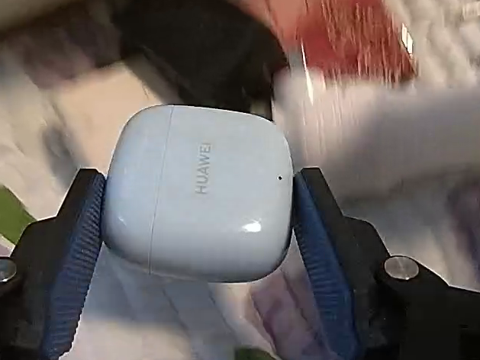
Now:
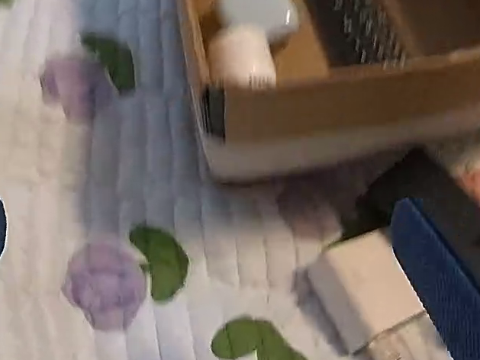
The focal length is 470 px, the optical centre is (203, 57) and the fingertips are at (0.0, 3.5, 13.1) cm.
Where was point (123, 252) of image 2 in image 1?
out of view
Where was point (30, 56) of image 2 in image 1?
out of view
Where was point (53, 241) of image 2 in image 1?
out of view
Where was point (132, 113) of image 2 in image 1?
out of view
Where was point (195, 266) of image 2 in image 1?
out of view
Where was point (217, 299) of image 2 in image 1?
out of view
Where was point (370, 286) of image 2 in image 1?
[103, 132]
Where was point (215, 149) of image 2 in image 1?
out of view
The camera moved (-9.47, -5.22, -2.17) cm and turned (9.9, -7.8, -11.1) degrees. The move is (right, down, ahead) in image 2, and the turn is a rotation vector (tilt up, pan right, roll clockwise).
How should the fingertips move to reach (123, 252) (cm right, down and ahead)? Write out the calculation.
In image 1: out of view, so can't triangulate
Depth by eye ≈ 20.5 cm
Right of the camera ≈ -3.8 cm
Down from the camera ≈ 9.1 cm
From the fingertips = (right, down, depth) - fingertips = (-3.8, 9.1, 20.5) - (0.0, 3.5, 13.1) = (-3.8, 5.6, 7.4) cm
Would the fingertips close on that exact spot? no
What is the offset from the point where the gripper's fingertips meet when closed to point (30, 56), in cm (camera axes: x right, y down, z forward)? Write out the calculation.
In image 1: out of view, so can't triangulate
Depth by eye ≈ 26.4 cm
Right of the camera ≈ -10.2 cm
Down from the camera ≈ -0.1 cm
From the fingertips = (right, down, depth) - fingertips = (-10.2, -0.1, 26.4) - (0.0, 3.5, 13.1) = (-10.2, -3.6, 13.3) cm
Would the fingertips close on that exact spot? no
